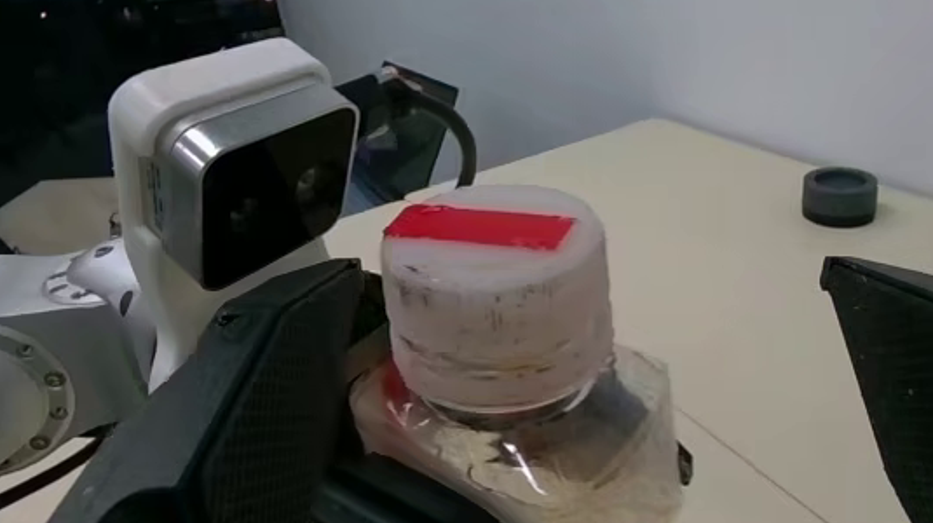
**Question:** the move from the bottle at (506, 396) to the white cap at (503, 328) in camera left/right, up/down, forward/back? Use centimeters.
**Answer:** 0.0cm to the left, 1.1cm up, 0.7cm back

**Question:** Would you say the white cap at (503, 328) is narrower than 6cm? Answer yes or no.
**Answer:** yes

